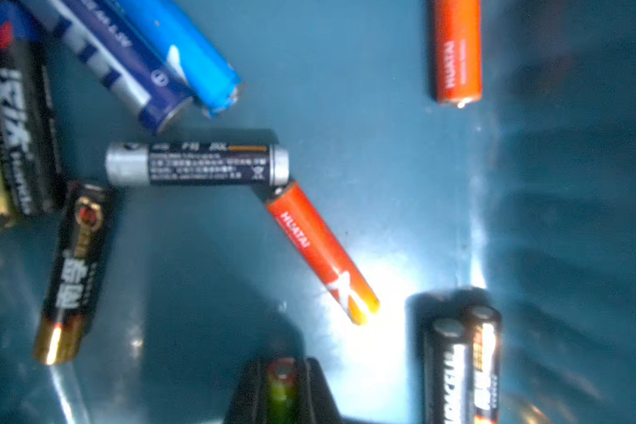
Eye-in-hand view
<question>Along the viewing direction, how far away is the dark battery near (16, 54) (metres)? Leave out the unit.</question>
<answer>0.069</answer>
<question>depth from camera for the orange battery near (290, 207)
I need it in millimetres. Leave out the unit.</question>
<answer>80</answer>
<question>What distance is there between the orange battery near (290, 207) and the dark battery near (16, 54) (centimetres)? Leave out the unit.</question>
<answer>6.9</answer>
